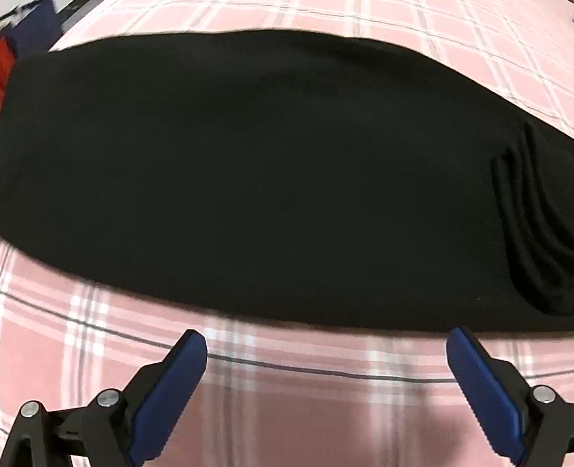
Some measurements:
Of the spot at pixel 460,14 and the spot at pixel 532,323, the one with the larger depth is the spot at pixel 460,14.
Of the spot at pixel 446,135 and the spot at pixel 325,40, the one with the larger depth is the spot at pixel 325,40.
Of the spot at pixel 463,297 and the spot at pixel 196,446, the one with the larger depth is the spot at pixel 463,297.
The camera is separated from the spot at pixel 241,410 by 14.2 centimeters.
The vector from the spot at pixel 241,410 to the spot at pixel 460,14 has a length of 55.3 centimeters.
